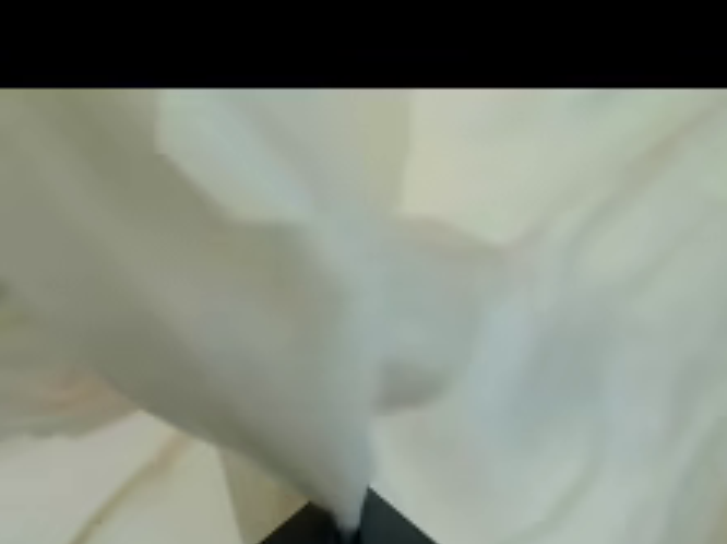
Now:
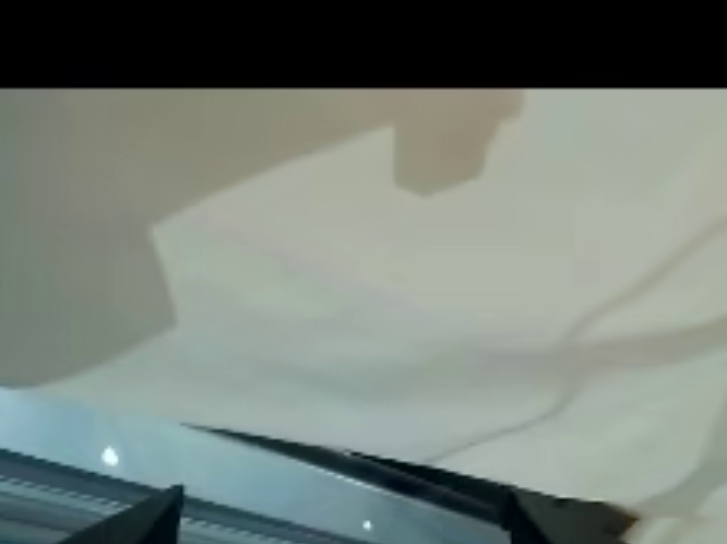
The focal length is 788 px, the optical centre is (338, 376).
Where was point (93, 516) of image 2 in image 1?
out of view
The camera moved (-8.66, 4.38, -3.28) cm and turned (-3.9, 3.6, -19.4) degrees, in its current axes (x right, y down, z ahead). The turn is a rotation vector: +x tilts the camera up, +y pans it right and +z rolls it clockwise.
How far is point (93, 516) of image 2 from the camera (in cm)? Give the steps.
Match in image 1: out of view, so can't triangulate
Depth by eye ≈ 23.8 cm
